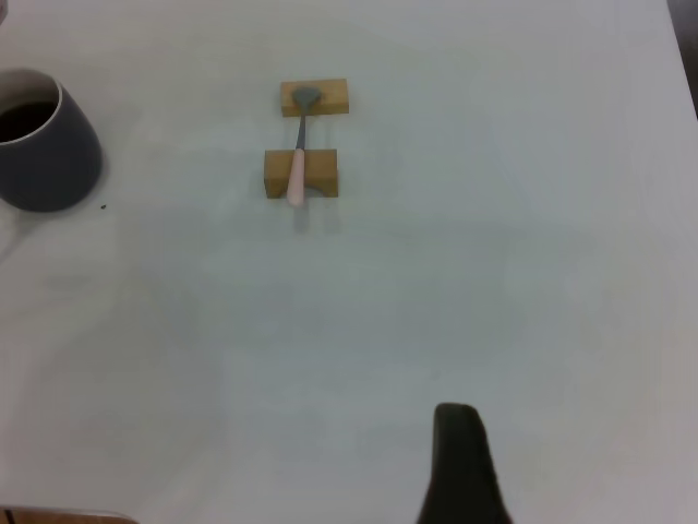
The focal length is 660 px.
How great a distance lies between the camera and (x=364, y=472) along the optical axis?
1.369 ft

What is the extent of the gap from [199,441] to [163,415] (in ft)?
0.101

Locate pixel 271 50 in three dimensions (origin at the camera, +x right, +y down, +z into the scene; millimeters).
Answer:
(-65, -194, 595)

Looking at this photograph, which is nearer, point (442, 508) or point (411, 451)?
point (442, 508)

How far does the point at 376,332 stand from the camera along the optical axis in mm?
463

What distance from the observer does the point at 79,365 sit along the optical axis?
0.455 meters

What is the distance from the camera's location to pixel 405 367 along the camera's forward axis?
0.450m

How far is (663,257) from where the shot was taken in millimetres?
491

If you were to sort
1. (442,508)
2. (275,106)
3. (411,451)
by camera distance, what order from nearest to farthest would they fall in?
(442,508) < (411,451) < (275,106)

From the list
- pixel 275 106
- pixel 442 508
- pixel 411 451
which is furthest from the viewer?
pixel 275 106

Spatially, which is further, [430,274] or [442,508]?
[430,274]

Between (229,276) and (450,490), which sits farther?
(229,276)

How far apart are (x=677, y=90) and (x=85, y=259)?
50.3 centimetres

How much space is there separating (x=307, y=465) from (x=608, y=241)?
0.898 feet

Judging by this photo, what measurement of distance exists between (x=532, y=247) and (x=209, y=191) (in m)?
0.251

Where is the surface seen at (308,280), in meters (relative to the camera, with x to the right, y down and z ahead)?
(-0.026, 0.009, 0.483)

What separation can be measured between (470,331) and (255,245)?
0.559 feet

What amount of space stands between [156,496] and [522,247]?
0.305 meters

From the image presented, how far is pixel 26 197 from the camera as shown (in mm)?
493

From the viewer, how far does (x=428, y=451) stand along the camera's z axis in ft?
1.388

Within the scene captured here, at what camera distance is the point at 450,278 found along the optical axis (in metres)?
0.482

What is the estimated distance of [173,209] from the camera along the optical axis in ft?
1.689

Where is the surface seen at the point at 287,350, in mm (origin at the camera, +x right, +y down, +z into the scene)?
(-39, 57, 457)
